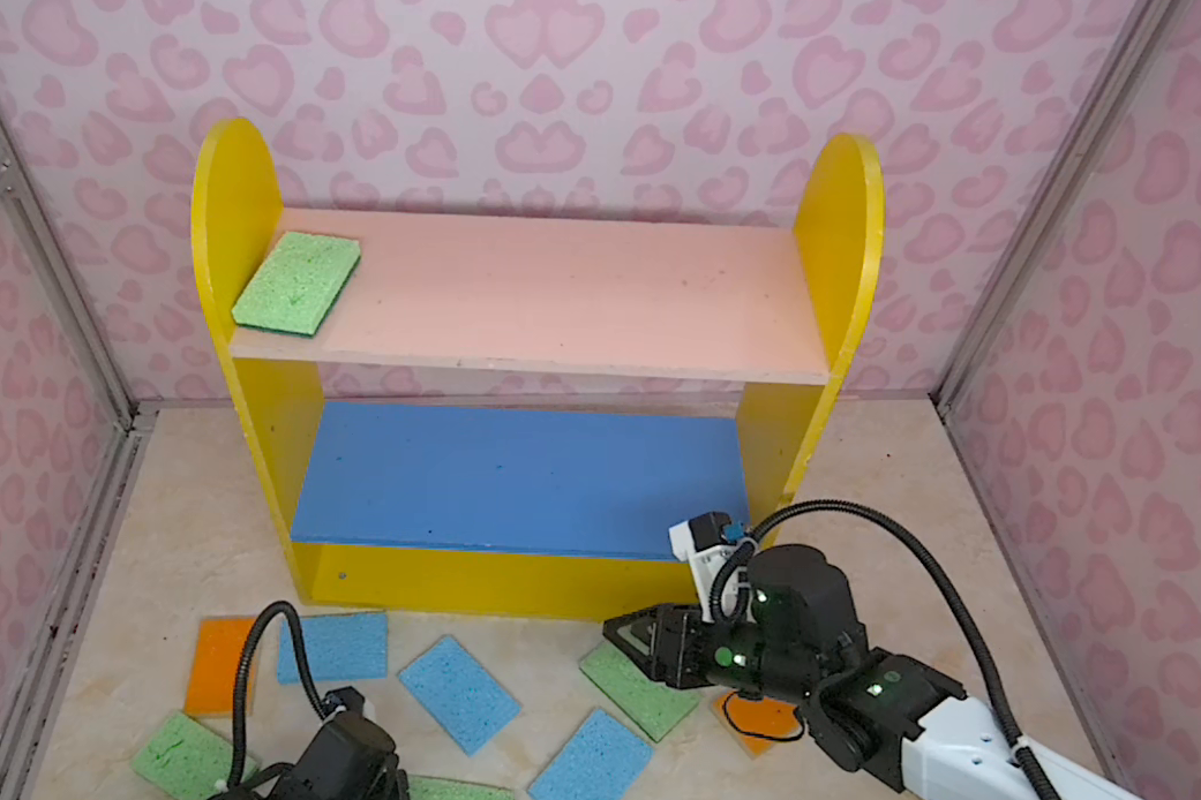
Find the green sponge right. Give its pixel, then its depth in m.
(653, 708), 0.916 m
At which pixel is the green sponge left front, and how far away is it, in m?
(299, 284), 0.727 m
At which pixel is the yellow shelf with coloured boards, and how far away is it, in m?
(399, 249), 1.034 m
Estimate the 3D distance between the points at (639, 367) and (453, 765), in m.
0.470
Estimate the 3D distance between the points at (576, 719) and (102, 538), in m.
0.649
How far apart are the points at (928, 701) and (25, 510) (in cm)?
98.1
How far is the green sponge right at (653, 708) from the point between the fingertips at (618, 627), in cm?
16.5
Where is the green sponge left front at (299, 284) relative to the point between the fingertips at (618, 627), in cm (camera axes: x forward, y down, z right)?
-7.4, -30.3, -28.0
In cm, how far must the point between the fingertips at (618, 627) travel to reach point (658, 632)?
8.4
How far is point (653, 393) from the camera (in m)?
1.266
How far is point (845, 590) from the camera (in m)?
0.615
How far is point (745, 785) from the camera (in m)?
0.885
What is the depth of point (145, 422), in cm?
124.2
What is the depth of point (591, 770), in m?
0.880
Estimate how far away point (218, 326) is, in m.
0.691
